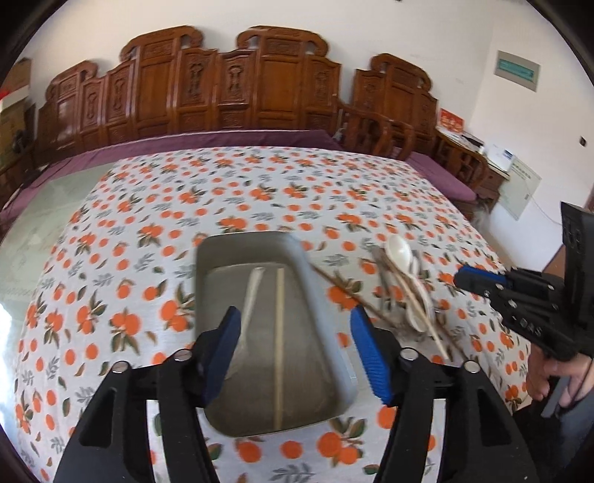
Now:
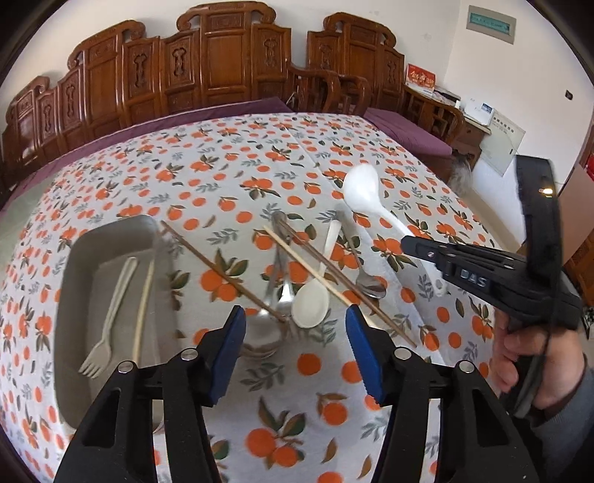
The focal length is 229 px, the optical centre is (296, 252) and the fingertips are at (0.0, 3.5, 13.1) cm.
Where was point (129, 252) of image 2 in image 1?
[251, 262]
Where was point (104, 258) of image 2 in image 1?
[222, 263]
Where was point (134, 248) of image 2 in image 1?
[257, 259]
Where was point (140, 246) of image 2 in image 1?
[264, 258]
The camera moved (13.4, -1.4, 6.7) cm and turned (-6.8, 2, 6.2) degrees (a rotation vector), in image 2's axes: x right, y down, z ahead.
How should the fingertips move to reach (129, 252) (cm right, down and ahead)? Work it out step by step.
Match in image 1: (251, 262)
Lens distortion: too large to triangulate
Depth: about 22.5 cm
Right of the camera: about -20.6 cm
Down from the camera: about 0.0 cm
Offset = (right, down, depth) - fingertips = (-20.6, 0.0, 22.5) - (0.0, 3.5, 13.1) = (-20.6, -3.5, 9.4) cm
Would closing now pinch that exact spot? no
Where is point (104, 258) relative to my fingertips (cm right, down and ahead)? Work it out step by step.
Match in image 1: (222, 263)
Lens distortion: too large to triangulate
Depth: about 21.0 cm
Right of the camera: about -23.9 cm
Down from the camera: about 0.7 cm
Offset = (right, down, depth) - fingertips = (-23.9, 0.7, 21.0) - (0.0, 3.5, 13.1) = (-23.9, -2.8, 7.9) cm
Would closing now pinch that exact spot? no
